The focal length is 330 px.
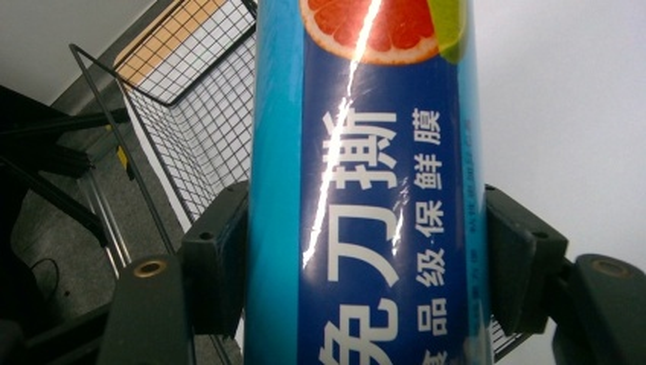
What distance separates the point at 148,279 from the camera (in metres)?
0.06

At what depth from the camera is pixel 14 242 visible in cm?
142.3

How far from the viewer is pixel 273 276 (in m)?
0.07

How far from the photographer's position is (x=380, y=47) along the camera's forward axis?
69 mm

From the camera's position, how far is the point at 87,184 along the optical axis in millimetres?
1332

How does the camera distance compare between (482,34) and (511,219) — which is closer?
(511,219)

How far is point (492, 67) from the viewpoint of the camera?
274 millimetres

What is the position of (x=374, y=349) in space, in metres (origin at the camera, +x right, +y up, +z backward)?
(0.010, -0.031, -0.062)

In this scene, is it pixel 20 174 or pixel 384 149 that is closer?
pixel 384 149

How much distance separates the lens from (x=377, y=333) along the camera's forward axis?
62 mm

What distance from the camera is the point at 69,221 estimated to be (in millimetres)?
1342

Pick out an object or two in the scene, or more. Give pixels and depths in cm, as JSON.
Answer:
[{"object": "tube", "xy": [366, 166], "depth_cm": 6.7}]

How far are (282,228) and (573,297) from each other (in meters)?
0.06

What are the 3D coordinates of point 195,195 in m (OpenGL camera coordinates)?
(-0.117, -0.012, -0.303)

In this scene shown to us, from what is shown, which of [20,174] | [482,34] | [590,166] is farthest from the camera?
[20,174]

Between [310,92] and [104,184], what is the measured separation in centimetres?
152.5

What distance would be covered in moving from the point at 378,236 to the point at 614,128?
26.8 centimetres

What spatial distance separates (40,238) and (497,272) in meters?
1.80
